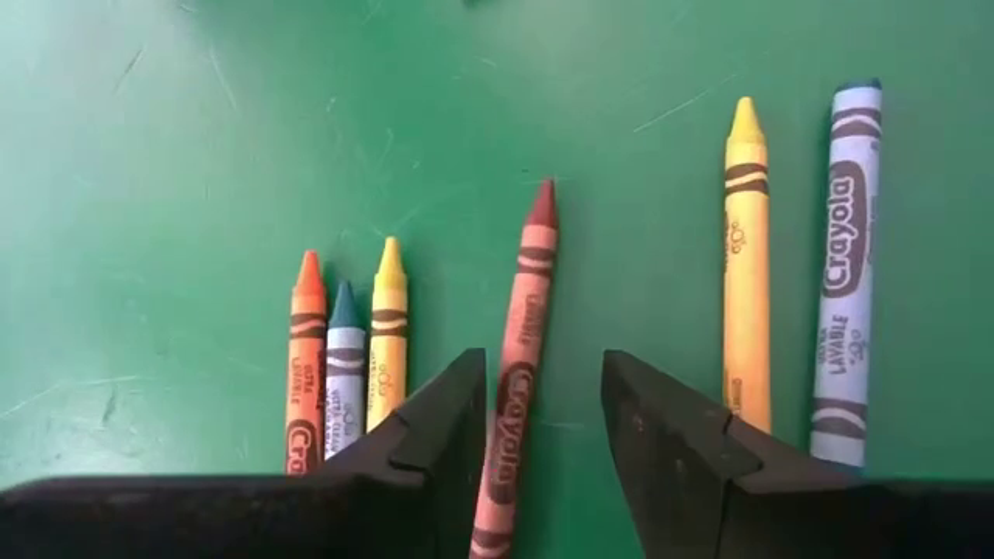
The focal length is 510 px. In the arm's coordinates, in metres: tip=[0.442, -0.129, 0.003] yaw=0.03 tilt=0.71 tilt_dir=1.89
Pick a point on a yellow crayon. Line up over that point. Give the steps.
Yellow crayon: pixel (747, 193)
Going straight down, the gripper lands at: (550, 373)
Gap right in the picture ~ 0.044 m
Gap up in the picture ~ 0.035 m
Picture right, in the arm's axes = (cos(yaw), sin(yaw)) = (cos(0.03), sin(0.03)) = (1.000, 0.030)
Picture up, in the arm's axes = (-sin(yaw), cos(yaw)) = (-0.030, 1.000)
Move = gap right * picture right + gap up * picture up = 0.044 * (1.000, 0.030) + 0.035 * (-0.030, 1.000) = (0.043, 0.036) m
Goal = tip + move = (0.442, -0.129) + (0.043, 0.036) = (0.485, -0.093) m
Distance to move = sqrt(0.043**2 + 0.036**2) = 0.056 m
Lined up before the move (within 0.02 m)? 0.056 >= 0.02, so no
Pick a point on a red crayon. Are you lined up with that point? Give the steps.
Red crayon: pixel (536, 253)
Going straight down, the gripper lands at: (550, 373)
Gap right in the picture ~ -0.001 m
Gap up in the picture ~ 0.026 m
Picture right, in the arm's axes = (cos(yaw), sin(yaw)) = (cos(0.03), sin(0.03)) = (1.000, 0.030)
Picture up, in the arm's axes = (-sin(yaw), cos(yaw)) = (-0.030, 1.000)
Move = gap right * picture right + gap up * picture up = -0.001 * (1.000, 0.030) + 0.026 * (-0.030, 1.000) = (-0.002, 0.026) m
Goal = tip + move = (0.442, -0.129) + (-0.002, 0.026) = (0.440, -0.103) m
Distance to move = sqrt((-0.002)**2 + 0.026**2) = 0.026 m
Lined up (within 0.02 m)? 0.026 >= 0.02, so no
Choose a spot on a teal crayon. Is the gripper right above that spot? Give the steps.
Teal crayon: pixel (347, 334)
Going straight down, the gripper lands at: (550, 373)
Gap right in the picture ~ -0.048 m
Gap up in the picture ~ 0.010 m
Picture right, in the arm's axes = (cos(yaw), sin(yaw)) = (cos(0.03), sin(0.03)) = (1.000, 0.030)
Picture up, in the arm's axes = (-sin(yaw), cos(yaw)) = (-0.030, 1.000)
Move = gap right * picture right + gap up * picture up = -0.048 * (1.000, 0.030) + 0.010 * (-0.030, 1.000) = (-0.048, 0.009) m
Goal = tip + move = (0.442, -0.129) + (-0.048, 0.009) = (0.394, -0.120) m
Distance to move = sqrt((-0.048)**2 + 0.009**2) = 0.049 m
Lined up (within 0.02 m)? 0.049 >= 0.02, so no
